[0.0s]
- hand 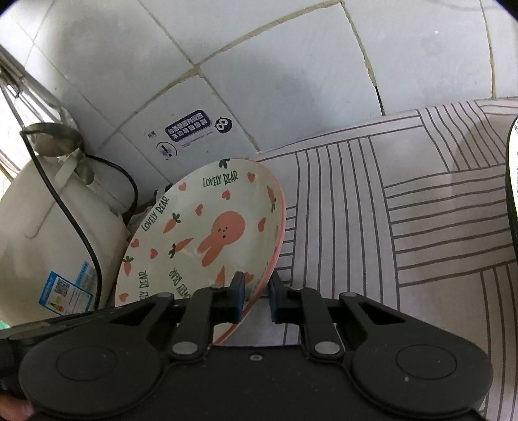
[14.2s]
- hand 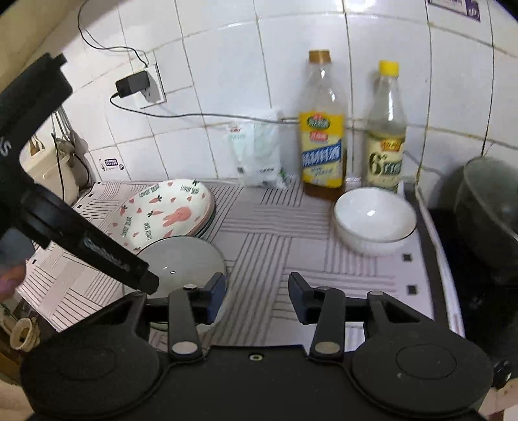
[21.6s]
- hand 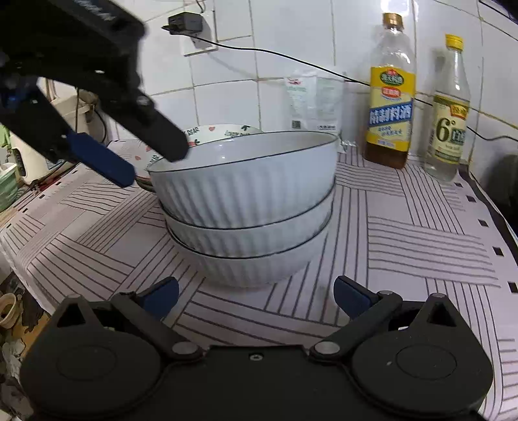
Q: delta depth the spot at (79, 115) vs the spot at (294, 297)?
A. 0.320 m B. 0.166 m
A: A
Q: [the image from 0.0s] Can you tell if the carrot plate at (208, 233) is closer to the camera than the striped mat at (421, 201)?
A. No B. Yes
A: A
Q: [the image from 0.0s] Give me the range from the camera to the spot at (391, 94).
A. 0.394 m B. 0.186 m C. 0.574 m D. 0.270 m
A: B
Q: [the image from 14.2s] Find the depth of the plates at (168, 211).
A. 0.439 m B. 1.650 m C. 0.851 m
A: A
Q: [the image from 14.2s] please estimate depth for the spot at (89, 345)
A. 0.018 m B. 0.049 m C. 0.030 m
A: B
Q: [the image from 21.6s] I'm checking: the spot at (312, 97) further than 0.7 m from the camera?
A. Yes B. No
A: B
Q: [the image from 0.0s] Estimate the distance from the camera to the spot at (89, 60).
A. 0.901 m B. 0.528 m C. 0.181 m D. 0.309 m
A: C
